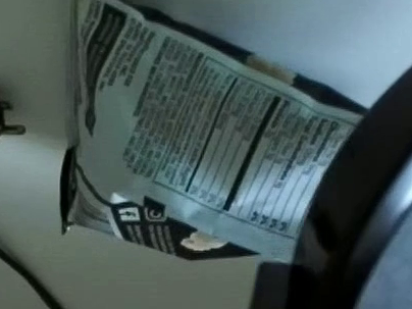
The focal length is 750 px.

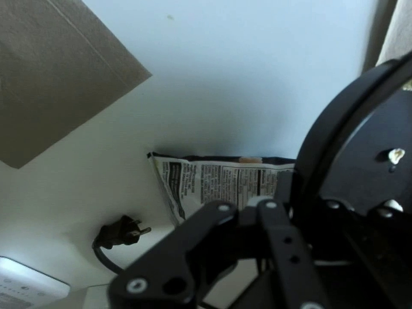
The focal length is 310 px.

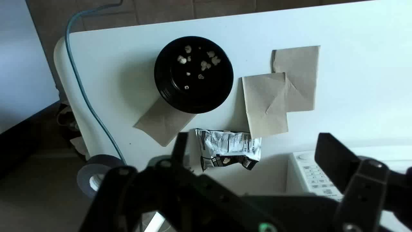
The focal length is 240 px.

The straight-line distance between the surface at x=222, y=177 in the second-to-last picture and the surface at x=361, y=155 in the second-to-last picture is 13.2cm.
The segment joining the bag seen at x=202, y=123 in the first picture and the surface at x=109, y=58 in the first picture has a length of 4.6cm.
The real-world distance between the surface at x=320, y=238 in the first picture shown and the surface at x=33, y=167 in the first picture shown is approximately 30.0cm.
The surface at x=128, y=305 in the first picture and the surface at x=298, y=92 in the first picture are 25.3cm apart.
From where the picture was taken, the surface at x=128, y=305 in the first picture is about 48.7cm away.
